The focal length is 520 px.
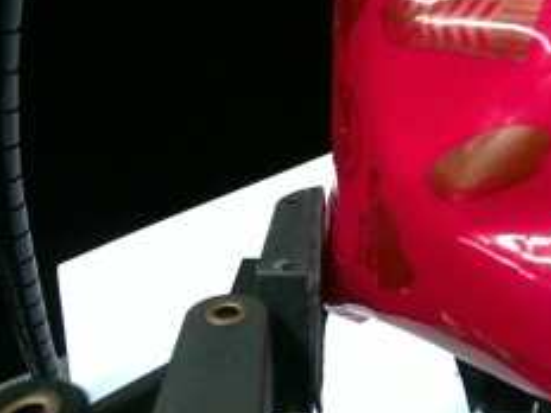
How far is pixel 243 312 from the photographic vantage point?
76 millimetres

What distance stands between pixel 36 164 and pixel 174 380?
2.656 ft

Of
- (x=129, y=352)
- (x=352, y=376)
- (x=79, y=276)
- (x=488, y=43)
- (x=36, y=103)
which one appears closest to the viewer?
(x=488, y=43)

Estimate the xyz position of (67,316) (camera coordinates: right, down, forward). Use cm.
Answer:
(-12.5, 6.7, 33.2)

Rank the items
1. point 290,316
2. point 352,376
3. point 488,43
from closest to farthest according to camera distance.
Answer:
point 488,43 < point 290,316 < point 352,376

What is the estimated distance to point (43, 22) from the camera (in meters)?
0.721

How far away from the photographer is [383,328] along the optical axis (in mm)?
255

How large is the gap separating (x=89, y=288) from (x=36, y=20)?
0.513 m

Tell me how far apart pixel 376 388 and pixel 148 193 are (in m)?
0.709

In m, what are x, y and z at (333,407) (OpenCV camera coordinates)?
(0.025, 0.086, 0.222)

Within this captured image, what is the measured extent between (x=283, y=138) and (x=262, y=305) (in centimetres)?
87.0

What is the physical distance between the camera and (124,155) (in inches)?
32.99

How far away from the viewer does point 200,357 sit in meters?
0.067

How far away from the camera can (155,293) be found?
1.083ft

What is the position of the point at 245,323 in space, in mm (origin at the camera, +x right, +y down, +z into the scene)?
(-4, 16, 73)

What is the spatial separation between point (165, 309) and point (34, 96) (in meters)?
0.560

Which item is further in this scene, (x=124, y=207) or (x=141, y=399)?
(x=124, y=207)

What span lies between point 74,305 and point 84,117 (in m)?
0.515

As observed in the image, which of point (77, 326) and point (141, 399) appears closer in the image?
point (141, 399)

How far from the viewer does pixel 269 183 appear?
42.4 cm

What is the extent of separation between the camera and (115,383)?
0.270 meters

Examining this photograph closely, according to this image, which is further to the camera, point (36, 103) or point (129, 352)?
point (36, 103)

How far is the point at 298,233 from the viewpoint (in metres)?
0.093
